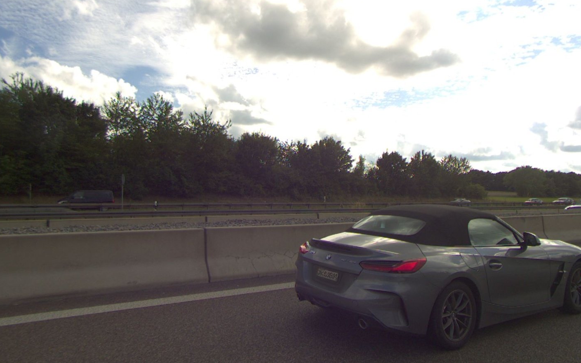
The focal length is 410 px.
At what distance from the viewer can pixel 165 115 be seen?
48444 millimetres

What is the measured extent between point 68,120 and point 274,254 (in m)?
46.9

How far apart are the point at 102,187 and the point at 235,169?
17206 mm

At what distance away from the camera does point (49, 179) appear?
1599 inches

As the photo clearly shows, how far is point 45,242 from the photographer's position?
532 centimetres

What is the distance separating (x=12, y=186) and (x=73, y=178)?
5.61m

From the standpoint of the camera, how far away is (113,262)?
5708mm

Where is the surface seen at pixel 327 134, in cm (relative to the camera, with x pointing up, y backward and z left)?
(709, -6465, -580)

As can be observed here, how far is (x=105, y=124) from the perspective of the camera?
153 ft

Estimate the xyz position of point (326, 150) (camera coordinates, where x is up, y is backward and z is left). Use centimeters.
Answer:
(451, -6202, -546)

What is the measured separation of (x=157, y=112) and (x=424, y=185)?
4724 centimetres

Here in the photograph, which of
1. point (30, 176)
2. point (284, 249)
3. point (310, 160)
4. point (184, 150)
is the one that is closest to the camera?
point (284, 249)

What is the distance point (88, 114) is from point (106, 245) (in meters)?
47.2

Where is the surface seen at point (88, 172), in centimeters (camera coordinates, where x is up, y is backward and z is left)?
(91, -4306, 2197)

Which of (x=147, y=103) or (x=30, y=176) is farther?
(x=147, y=103)

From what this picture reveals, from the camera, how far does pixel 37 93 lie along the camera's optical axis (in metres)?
43.5

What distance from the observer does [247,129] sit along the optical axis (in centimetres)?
5673

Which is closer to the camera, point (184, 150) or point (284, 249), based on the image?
point (284, 249)

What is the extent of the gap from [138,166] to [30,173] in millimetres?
10770

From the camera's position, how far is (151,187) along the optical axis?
47.0 metres

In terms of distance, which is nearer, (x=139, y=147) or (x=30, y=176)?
(x=30, y=176)

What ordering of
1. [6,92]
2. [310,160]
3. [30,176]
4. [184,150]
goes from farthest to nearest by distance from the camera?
[310,160], [184,150], [6,92], [30,176]

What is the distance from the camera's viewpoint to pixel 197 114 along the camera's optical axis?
5189 centimetres
